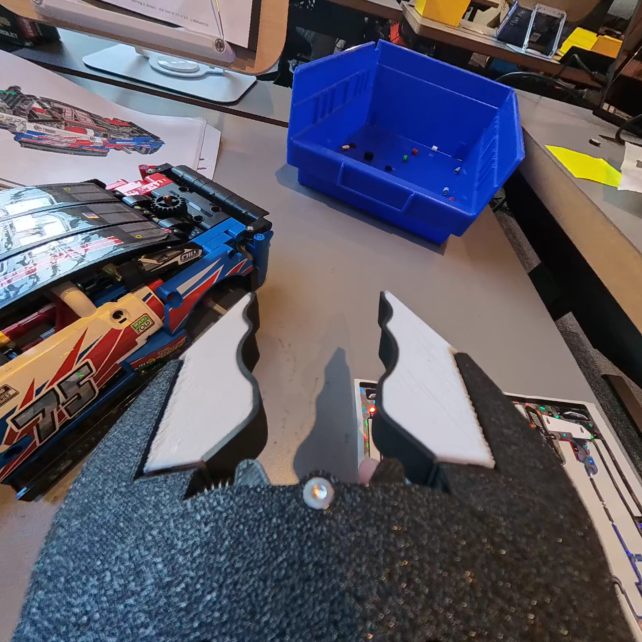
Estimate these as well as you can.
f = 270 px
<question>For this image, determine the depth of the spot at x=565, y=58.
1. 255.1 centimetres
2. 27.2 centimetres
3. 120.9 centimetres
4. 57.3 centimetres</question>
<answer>3</answer>
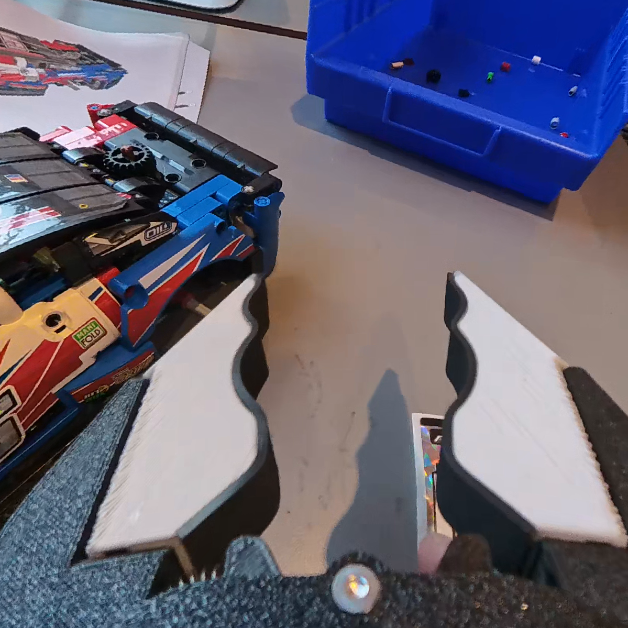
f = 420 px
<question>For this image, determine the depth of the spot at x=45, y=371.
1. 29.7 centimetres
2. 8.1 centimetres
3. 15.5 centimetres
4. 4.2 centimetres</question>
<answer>3</answer>
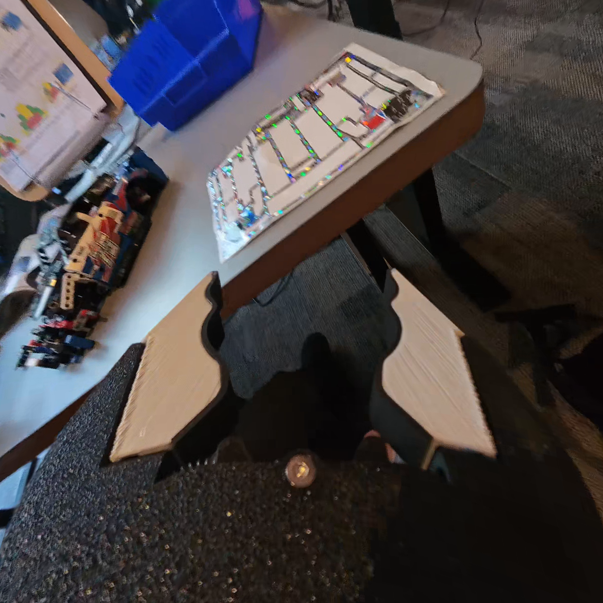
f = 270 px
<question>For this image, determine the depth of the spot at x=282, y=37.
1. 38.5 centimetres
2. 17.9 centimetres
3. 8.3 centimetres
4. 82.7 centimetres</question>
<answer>1</answer>
